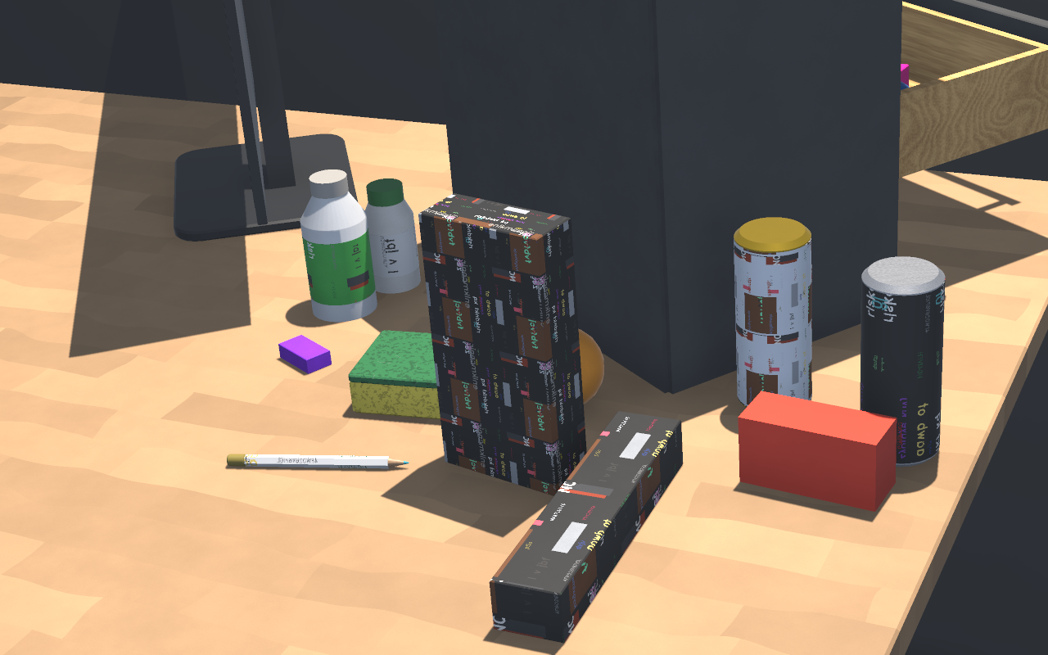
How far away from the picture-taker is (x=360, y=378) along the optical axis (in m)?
1.320

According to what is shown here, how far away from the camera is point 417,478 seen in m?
1.247

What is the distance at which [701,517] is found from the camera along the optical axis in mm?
1177

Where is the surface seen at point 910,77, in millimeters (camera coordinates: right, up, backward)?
(336, 218, -1581)

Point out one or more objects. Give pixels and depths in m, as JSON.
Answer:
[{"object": "box", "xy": [586, 527], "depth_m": 1.111}]

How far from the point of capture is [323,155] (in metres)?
1.792

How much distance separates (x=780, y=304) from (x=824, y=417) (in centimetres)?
9.8

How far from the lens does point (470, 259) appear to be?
1168 millimetres

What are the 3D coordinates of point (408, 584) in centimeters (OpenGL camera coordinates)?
(-7.2, -16.1, -113.3)

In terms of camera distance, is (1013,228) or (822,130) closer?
(822,130)

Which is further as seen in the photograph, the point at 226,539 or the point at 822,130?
the point at 822,130

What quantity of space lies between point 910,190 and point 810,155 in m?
0.346

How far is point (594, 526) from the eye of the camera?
1.111m

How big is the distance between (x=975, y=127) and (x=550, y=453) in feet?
1.534

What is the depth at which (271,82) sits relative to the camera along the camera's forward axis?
167.8cm

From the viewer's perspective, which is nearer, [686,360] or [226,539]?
[226,539]

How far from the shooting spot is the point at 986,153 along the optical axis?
1700 mm

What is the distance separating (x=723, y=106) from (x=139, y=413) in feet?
1.606
